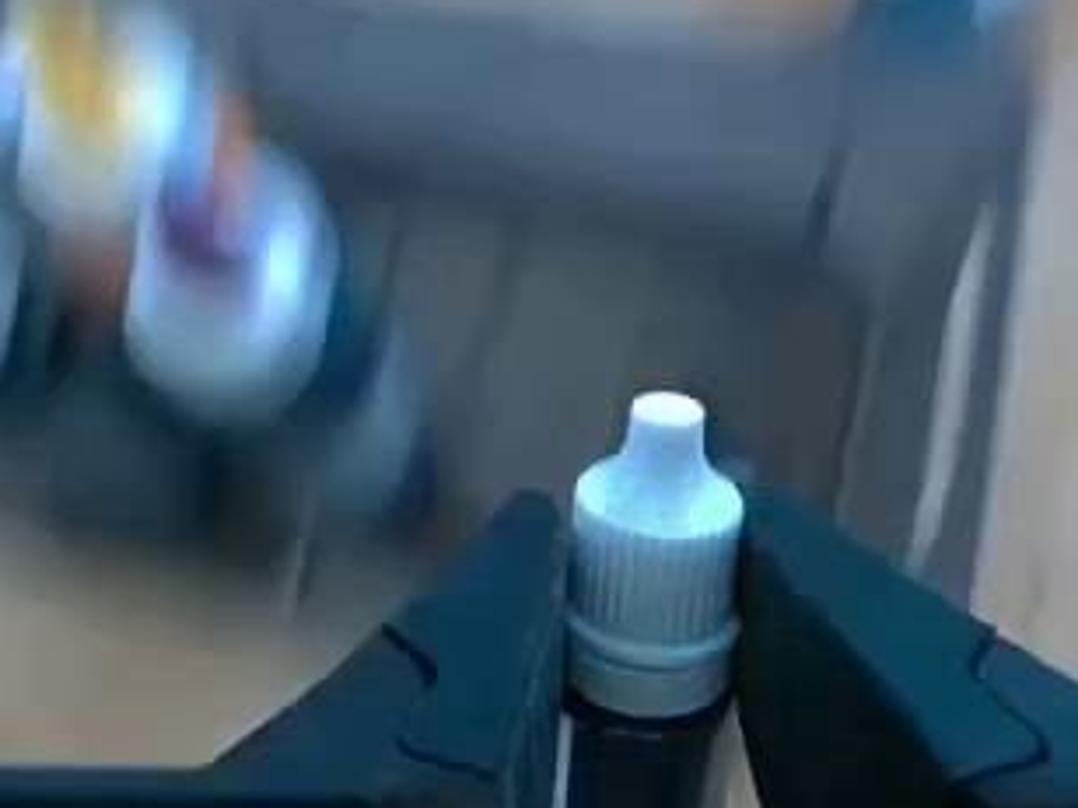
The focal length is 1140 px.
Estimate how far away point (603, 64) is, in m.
0.302
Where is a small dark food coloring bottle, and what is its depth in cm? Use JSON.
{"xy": [645, 732], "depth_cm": 9.1}
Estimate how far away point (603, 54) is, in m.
0.303
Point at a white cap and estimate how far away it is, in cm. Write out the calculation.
Location: (652, 627)
Edge pixels: (570, 550), (738, 558)
Size in pixels = √((738 − 570)² + (558 − 550)²) = 168 px
Actual size ≈ 1.3 cm
Distance from the camera = focal length × actual size / size in pixels = 1140 × 1.3 / 168 = 8.8 cm
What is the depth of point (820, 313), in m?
0.268
